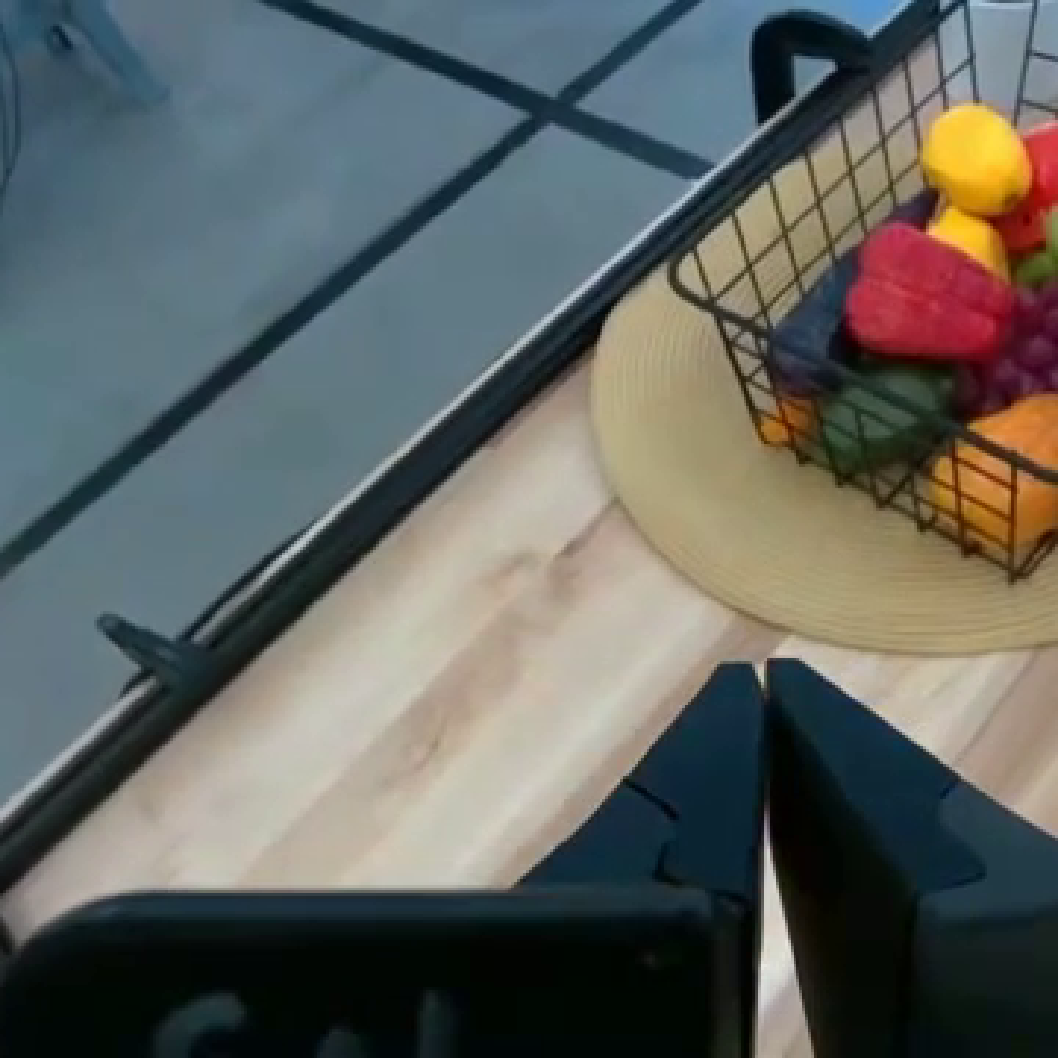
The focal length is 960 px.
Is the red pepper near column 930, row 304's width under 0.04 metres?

No.

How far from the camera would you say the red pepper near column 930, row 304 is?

Around 0.445 metres.

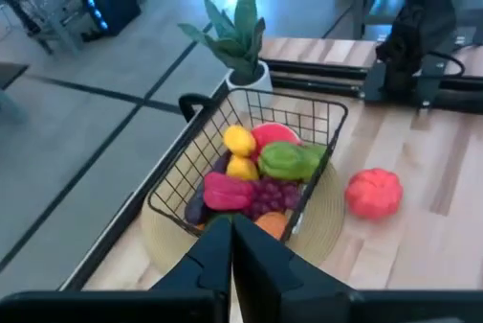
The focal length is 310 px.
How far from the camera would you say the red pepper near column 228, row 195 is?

Around 0.488 metres.

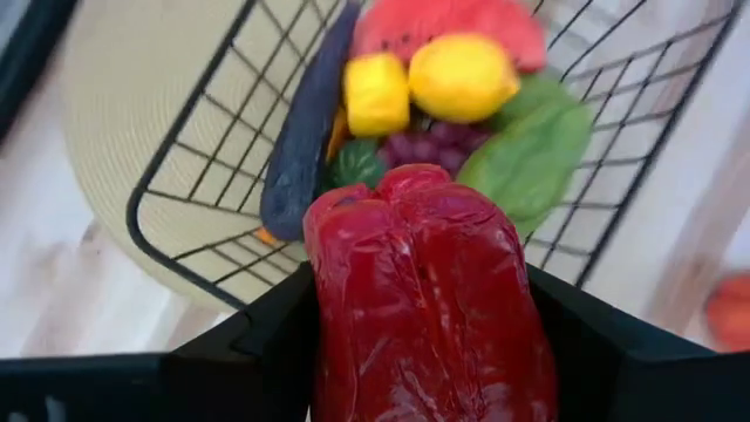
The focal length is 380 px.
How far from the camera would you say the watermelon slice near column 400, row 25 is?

Around 0.262 metres.

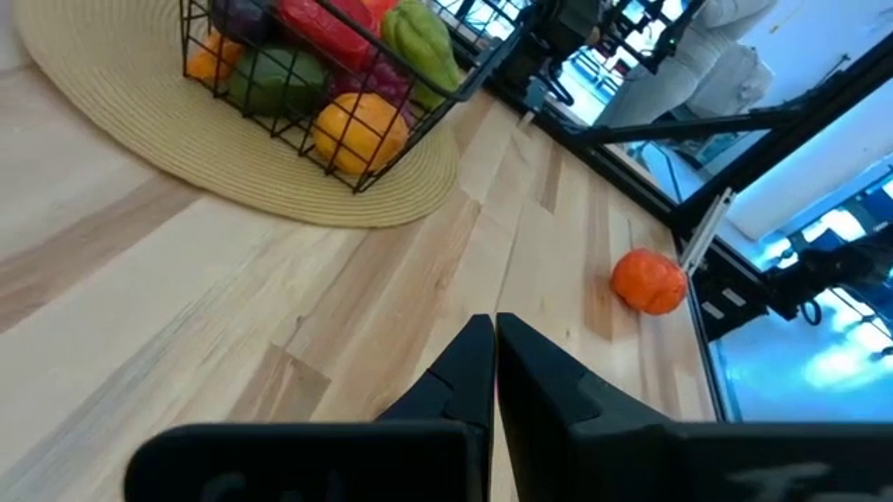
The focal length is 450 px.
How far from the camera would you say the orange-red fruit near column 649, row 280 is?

Around 0.479 metres.

